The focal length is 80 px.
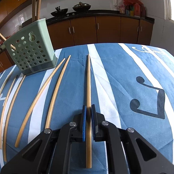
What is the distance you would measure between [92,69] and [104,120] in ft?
0.436

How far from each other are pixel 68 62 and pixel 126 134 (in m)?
0.218

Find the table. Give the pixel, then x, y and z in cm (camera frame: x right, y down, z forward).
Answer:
(115, 80), at (6.0, -1.4, 16.4)

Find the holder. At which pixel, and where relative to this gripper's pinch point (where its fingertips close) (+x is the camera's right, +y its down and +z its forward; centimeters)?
(32,53), offset (-14.6, -12.4, 4.0)

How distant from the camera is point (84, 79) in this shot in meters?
0.174

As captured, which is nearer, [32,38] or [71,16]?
[32,38]

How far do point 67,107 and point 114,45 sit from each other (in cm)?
28.2

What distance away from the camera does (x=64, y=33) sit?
3.423ft

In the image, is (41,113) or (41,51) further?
(41,51)

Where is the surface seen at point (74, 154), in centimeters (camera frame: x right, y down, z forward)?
(-1.7, 9.3, 8.5)

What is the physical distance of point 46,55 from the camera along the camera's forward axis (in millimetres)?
186

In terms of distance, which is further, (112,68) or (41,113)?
(112,68)

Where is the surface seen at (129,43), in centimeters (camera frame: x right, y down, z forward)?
(76.5, -80.7, 121.1)

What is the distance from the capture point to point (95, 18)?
89.8 centimetres

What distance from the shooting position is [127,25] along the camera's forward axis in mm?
949

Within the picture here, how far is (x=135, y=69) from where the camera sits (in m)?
0.183

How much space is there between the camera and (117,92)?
14.4 cm

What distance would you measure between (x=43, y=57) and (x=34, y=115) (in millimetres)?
146

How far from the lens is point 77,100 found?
0.466ft
